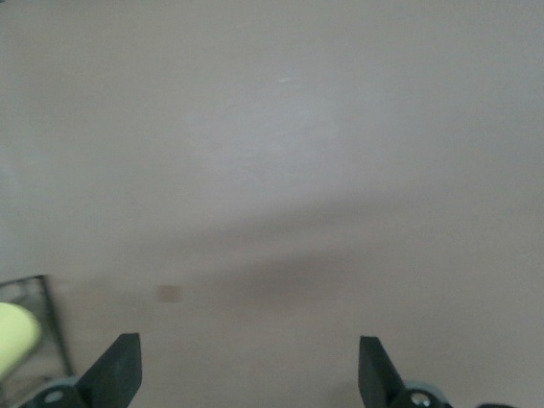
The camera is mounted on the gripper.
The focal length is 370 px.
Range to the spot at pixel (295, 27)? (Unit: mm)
About 474 mm from the camera.
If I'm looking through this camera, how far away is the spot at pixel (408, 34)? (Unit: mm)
Its depth is about 471 mm.
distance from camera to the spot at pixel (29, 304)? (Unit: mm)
519 mm from the camera.
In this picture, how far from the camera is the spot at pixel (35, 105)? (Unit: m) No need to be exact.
It's about 0.49 m away.
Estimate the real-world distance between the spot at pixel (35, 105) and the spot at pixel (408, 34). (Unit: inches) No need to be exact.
Somewhere around 19 in.
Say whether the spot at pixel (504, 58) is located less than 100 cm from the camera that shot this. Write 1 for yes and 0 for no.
1
